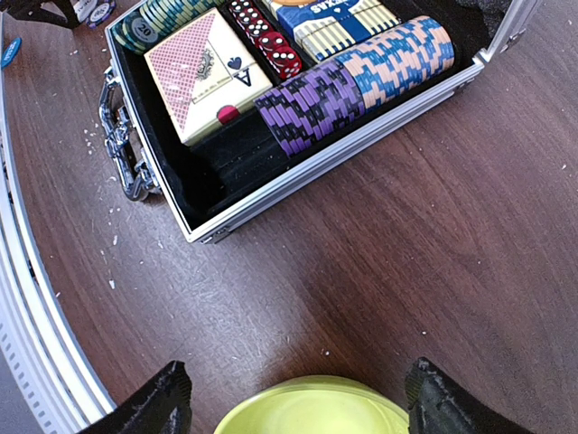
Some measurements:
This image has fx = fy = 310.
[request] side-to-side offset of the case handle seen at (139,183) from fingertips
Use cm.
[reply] 10 to the left
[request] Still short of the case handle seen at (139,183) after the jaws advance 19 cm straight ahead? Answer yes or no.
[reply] No.
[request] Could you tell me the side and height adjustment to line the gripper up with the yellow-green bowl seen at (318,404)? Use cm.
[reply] 1 to the right / 9 down
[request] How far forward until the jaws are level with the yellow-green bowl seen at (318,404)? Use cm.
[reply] 4
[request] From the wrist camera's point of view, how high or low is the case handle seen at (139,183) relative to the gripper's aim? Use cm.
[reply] 3 up
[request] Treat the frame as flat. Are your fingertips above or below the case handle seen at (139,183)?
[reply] Below.
